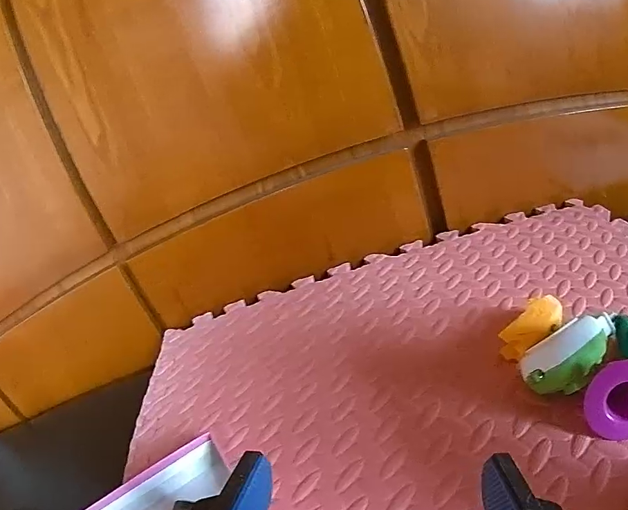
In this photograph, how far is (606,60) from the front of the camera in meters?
0.41

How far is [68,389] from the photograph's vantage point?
582mm

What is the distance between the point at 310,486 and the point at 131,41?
0.46 meters

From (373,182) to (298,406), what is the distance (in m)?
0.27

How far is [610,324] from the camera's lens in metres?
0.25

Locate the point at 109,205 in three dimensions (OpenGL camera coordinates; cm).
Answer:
(-24.6, 7.0, -47.2)

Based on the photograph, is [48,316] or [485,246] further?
[48,316]

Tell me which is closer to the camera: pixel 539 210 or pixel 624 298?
pixel 624 298

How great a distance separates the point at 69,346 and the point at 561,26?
77.3 centimetres

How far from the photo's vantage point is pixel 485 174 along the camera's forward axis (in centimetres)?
47.6

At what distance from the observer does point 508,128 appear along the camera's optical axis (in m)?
0.45

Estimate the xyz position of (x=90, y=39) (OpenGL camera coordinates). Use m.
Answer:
(-0.253, 0.253, -0.384)

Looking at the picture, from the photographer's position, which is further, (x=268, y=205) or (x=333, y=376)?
(x=268, y=205)

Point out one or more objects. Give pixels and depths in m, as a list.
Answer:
- pink foam mat (378, 389): 0.319 m
- wood-panelled wall (308, 37): 0.407 m

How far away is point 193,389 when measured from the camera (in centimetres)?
40.4

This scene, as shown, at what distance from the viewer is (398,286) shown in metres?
0.44

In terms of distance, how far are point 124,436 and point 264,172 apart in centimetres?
33.8

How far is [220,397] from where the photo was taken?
0.38 meters
